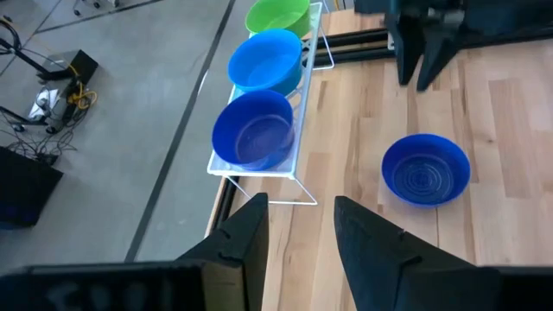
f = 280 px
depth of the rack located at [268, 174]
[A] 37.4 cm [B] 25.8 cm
A
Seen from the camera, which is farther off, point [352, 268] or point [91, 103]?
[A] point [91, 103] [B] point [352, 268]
A
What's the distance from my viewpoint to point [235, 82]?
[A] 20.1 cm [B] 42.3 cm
B
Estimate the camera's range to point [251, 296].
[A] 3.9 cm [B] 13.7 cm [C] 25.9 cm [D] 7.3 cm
D
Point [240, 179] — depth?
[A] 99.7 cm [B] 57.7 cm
B
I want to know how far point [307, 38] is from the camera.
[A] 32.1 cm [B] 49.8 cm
B
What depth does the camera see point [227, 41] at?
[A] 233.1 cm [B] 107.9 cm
A
